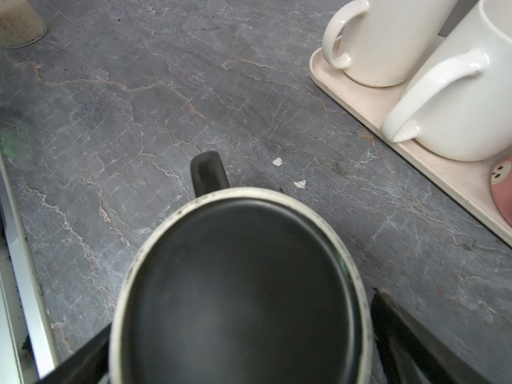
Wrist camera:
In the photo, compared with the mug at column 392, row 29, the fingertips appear lower.
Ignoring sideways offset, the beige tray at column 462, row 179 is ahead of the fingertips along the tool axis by 10.8 cm.
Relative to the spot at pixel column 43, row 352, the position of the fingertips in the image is higher.
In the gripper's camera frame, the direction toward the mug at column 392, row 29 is up.
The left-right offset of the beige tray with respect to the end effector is 17.6 cm right.
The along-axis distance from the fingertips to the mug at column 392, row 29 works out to 15.6 cm.
